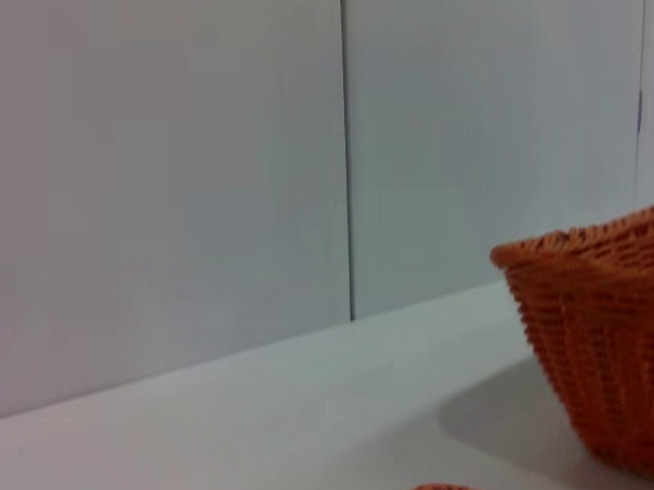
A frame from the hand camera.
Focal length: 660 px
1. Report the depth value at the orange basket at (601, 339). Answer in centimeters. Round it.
31 centimeters
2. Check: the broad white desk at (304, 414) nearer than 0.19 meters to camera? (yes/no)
no
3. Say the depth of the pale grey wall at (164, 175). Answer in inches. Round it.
18 inches
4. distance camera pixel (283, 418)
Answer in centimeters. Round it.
41 centimeters
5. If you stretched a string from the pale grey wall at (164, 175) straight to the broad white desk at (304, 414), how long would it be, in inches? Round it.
7 inches
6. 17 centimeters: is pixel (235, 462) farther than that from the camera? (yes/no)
yes
